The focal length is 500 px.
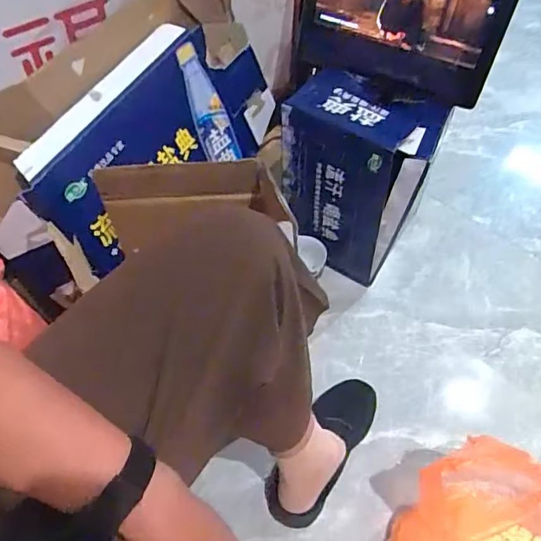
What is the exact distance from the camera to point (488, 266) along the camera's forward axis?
3.400ft

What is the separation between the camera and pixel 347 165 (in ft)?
2.610

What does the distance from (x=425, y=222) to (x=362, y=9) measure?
1.533ft

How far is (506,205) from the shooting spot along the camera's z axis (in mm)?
1154

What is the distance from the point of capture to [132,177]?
0.592m

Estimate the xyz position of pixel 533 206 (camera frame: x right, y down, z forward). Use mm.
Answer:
(608, -149, 1163)

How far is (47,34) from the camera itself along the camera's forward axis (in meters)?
0.637

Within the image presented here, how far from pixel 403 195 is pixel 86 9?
1.678 ft

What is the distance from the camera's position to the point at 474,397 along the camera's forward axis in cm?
84.3

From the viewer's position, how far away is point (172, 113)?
28.95 inches

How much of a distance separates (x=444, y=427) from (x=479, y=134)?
0.854 m

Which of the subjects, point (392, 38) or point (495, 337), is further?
point (495, 337)

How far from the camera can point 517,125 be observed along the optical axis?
4.477 ft

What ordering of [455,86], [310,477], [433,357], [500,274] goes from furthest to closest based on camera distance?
1. [500,274]
2. [433,357]
3. [455,86]
4. [310,477]

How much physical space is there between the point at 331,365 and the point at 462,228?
0.470 m

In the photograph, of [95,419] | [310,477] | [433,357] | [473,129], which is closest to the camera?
[95,419]

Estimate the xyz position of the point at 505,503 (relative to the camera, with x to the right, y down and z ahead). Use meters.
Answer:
(0.314, 0.310, 0.669)

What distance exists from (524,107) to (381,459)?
3.718 ft

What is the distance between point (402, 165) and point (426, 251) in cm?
35.4

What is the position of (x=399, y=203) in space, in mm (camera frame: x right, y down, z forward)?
(203, -106, 789)

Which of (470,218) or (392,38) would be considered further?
(470,218)

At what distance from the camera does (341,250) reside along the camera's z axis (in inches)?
36.55

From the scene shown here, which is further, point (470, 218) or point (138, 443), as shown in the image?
point (470, 218)
